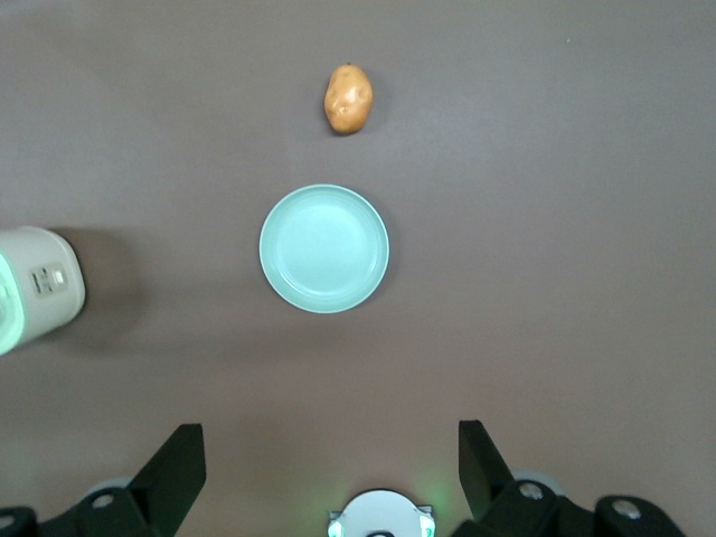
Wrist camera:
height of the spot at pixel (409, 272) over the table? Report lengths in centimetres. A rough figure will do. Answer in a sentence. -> Its height is 0 cm.
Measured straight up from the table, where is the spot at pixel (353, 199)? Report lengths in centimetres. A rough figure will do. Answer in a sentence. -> Its height is 2 cm.
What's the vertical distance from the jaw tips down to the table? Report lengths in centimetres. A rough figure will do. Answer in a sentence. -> The drop is 53 cm.
